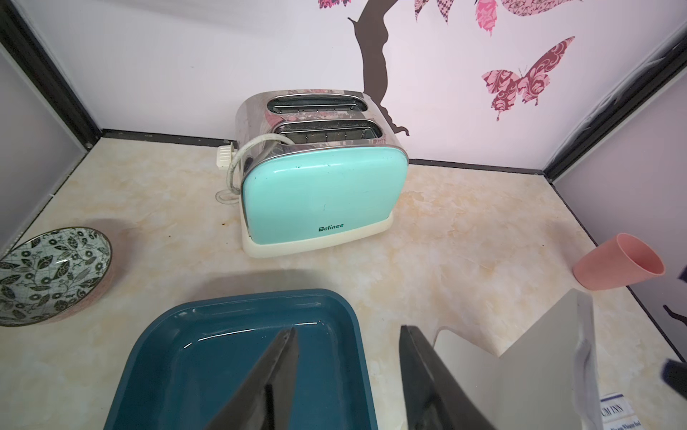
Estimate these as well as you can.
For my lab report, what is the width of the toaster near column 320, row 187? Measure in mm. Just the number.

230

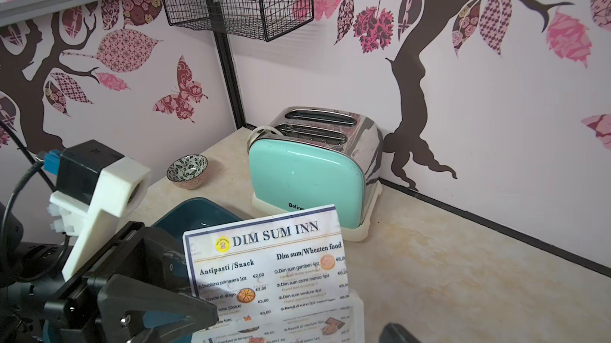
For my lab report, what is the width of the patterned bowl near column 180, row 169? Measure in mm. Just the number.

110

